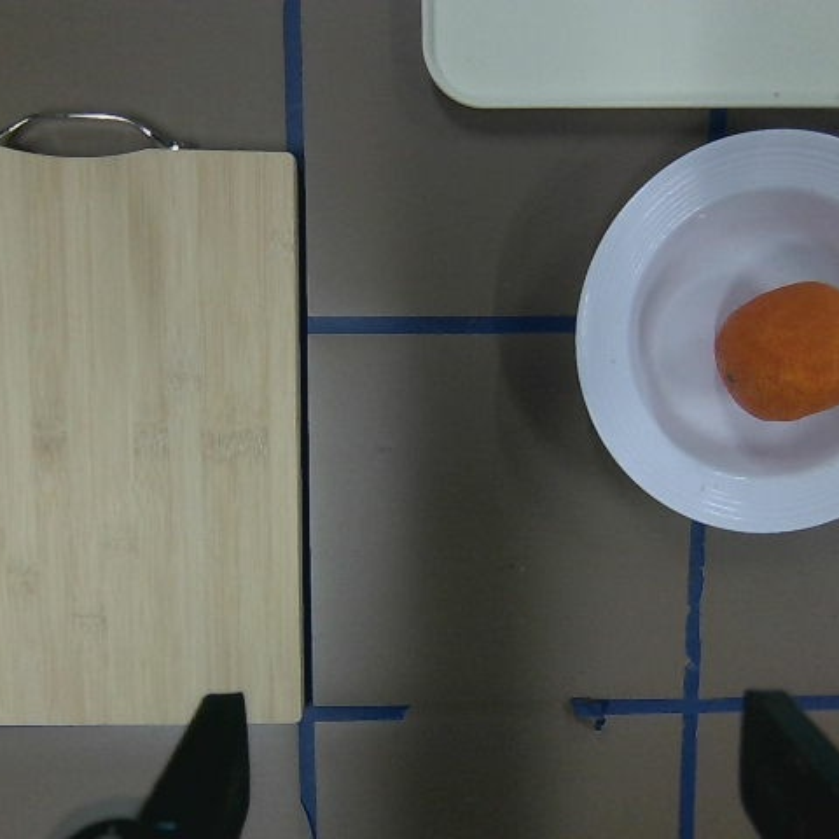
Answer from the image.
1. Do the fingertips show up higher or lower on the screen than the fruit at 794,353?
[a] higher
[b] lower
b
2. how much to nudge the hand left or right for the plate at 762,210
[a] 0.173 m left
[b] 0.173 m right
b
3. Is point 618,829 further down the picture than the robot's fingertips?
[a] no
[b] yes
b
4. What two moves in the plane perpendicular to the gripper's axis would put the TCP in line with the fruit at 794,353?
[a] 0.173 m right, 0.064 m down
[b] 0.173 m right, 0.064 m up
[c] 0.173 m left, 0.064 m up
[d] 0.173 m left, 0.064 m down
b
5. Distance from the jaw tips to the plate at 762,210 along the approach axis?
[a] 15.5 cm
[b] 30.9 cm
b
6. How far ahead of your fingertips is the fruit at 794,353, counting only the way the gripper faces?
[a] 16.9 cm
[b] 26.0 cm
b
